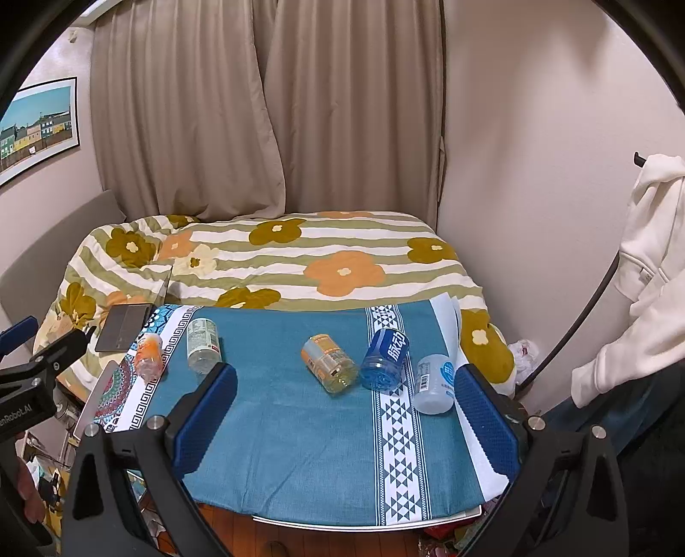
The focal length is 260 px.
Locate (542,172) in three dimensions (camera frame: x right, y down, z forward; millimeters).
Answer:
(658, -396, 616)

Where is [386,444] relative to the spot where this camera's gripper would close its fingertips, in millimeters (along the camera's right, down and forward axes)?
(60, 179, 195)

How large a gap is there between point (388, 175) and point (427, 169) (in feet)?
0.79

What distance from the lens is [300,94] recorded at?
1121 mm

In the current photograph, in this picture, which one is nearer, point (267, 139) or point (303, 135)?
point (267, 139)

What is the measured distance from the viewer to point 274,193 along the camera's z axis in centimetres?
134.2

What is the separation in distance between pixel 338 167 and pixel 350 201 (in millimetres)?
227

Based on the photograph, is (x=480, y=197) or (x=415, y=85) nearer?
(x=480, y=197)

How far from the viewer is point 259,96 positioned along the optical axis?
1002mm

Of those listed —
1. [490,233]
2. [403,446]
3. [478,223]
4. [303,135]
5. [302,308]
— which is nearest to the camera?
[403,446]

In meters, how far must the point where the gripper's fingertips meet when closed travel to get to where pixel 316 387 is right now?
0.30

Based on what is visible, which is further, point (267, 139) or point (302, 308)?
point (267, 139)

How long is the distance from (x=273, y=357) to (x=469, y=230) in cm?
110.5

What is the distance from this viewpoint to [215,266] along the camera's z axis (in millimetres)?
1055

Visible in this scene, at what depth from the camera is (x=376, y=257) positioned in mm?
1063

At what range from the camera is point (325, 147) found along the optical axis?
135.1cm

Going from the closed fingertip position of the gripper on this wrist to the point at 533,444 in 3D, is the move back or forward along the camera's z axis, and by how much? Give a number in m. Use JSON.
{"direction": "back", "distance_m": 0.074}

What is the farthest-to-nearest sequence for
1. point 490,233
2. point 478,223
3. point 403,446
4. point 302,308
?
point 478,223 → point 490,233 → point 302,308 → point 403,446

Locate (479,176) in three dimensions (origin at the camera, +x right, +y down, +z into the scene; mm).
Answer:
(624, -525, 1004)

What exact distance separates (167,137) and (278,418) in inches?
65.23

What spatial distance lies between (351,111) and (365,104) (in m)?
0.10

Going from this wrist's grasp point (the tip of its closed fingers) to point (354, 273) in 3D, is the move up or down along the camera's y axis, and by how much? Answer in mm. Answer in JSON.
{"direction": "up", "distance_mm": 104}

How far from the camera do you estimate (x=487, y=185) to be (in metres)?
0.95

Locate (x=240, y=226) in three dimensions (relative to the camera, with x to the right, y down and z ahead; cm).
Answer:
(-53.7, -34.2, 128.0)

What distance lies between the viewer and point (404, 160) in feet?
4.63

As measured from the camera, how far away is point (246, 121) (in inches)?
43.98

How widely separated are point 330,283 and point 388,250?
32.4 cm
